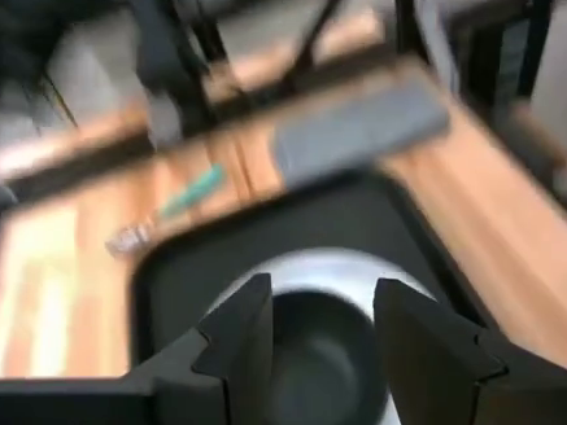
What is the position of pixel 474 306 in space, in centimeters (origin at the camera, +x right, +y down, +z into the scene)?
(17.9, 8.8, 39.0)

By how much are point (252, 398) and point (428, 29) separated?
66.9 cm

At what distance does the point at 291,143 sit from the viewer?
63.1 centimetres

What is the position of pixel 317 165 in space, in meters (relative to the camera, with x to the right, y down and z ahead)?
(0.047, -0.066, 0.586)

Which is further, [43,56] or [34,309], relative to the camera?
[34,309]

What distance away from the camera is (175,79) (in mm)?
582

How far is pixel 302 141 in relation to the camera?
0.627 metres

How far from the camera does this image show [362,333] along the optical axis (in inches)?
15.16

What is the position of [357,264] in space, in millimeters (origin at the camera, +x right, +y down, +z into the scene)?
(79, 57, 451)

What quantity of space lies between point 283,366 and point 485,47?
769 millimetres

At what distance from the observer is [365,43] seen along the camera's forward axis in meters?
0.751

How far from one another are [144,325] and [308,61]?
52.1 cm

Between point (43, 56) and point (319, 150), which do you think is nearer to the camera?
point (43, 56)

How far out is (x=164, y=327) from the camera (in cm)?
48.4

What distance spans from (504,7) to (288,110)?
0.476m

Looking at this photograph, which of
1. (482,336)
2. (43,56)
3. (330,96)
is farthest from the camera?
(330,96)

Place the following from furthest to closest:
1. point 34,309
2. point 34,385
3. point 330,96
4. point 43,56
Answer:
point 330,96 → point 34,309 → point 43,56 → point 34,385

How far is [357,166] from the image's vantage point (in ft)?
1.839

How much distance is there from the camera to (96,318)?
51.9 centimetres

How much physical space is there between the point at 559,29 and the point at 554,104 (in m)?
0.628

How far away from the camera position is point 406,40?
0.689 m

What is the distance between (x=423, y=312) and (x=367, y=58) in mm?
708
